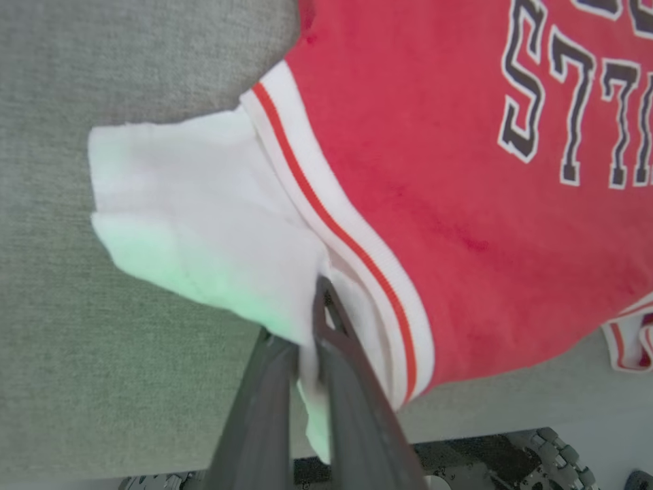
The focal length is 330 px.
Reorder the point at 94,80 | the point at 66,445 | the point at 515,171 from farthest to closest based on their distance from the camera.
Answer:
1. the point at 515,171
2. the point at 66,445
3. the point at 94,80

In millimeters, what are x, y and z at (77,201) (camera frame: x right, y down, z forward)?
(-79, -14, 100)

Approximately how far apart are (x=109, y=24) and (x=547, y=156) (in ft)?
0.593

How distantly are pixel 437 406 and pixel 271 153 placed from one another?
0.153 metres

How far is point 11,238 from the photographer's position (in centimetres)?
9.6

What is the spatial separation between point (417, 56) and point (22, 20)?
0.129 metres

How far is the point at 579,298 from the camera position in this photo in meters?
0.171

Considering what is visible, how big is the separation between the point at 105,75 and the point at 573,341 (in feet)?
0.742

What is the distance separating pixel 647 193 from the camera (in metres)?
0.182

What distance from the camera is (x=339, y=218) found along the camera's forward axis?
12.1 cm

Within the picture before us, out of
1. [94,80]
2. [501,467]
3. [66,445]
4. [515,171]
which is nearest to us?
[94,80]

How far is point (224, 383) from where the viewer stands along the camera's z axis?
131 mm

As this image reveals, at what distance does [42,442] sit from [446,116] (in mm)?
198

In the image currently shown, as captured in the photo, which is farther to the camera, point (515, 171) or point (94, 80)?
point (515, 171)

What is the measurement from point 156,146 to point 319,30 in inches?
2.64

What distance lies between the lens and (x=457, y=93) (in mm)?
133

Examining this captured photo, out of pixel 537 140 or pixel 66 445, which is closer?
pixel 66 445

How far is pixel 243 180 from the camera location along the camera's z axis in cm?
11.0

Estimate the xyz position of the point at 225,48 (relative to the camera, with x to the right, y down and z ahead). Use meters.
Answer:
(-0.033, -0.064, 0.105)

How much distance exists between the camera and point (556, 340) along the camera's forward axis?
0.165 metres

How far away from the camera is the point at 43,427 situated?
4.47 inches

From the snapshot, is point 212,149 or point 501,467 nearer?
point 212,149

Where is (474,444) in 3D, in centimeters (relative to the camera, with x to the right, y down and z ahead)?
(21.7, 29.4, 50.2)
